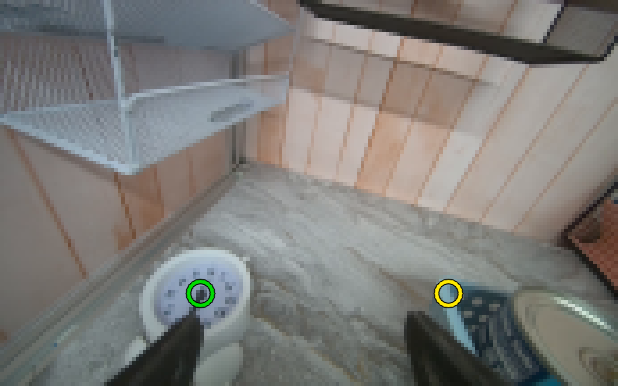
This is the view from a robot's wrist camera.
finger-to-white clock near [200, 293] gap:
13.0 cm
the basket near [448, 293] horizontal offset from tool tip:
right 11.6 cm
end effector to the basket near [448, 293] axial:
6.0 cm
